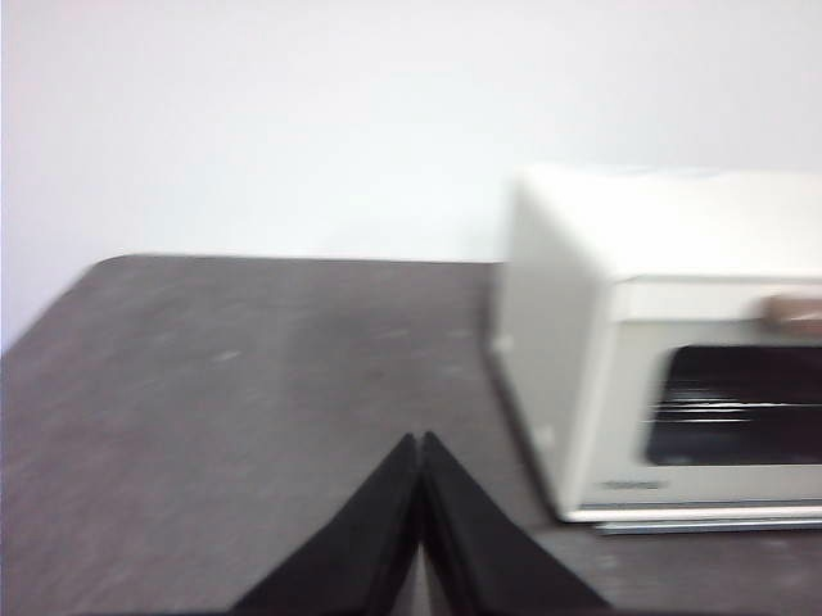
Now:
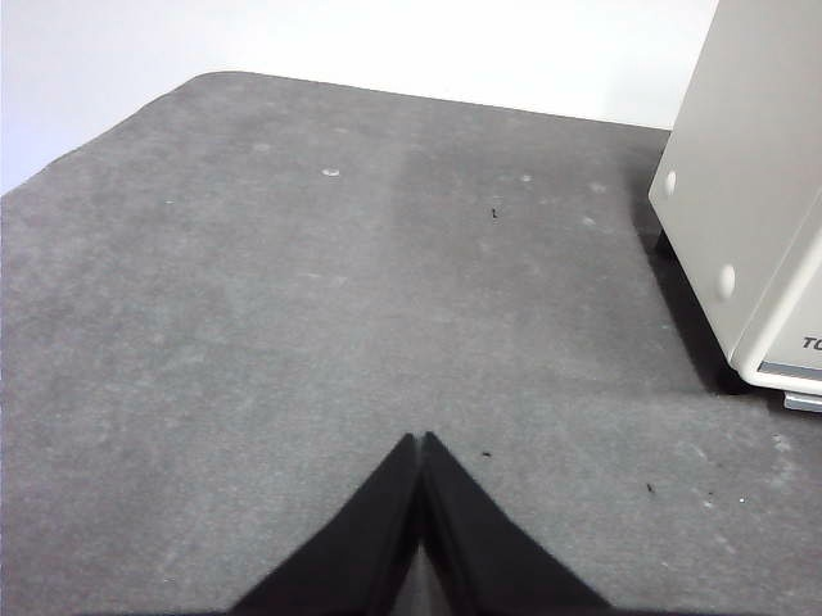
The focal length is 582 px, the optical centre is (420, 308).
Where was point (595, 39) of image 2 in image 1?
[441, 202]
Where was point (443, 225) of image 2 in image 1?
[333, 395]
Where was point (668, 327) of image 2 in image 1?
[520, 466]
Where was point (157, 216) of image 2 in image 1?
[72, 434]
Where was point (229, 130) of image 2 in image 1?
[128, 324]
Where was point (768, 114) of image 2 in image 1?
[551, 316]
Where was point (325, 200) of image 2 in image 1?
[226, 388]
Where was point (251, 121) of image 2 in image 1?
[148, 310]
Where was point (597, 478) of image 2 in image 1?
out of view
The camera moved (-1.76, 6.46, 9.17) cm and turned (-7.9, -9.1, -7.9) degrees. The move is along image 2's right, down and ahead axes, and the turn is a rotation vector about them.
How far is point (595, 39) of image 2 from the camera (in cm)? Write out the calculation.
Match in image 1: (441, 202)
Lens distortion: small
Without the rotation = (441, 202) rotated by (7.9, 9.1, 7.9) degrees = (558, 124)
Disparity in y = 124 − 39 = 85 px
Pixels from centre = 124 − 308 = -184 px
Depth = (focal length × move down − pixels from centre × move ahead) ÷ disparity = (582 × 6.46 − (-184) × 9.17) ÷ 85 = (3759.72 − (-1687.28)) ÷ 85 = 5447 ÷ 85 = 64.1 cm
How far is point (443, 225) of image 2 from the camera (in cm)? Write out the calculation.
Match in image 1: (333, 395)
Lens distortion: small
Without the rotation = (333, 395) rotated by (7.9, 9.1, 7.9) degrees = (421, 307)
Disparity in y = 307 − 225 = 82 px
Pixels from centre = 307 − 308 = -1 px
Depth = (focal length × move down − pixels from centre × move ahead) ÷ disparity = (582 × 6.46 − (-1) × 9.17) ÷ 82 = (3759.72 − (-9.17)) ÷ 82 = 3768.89 ÷ 82 = 46.0 cm
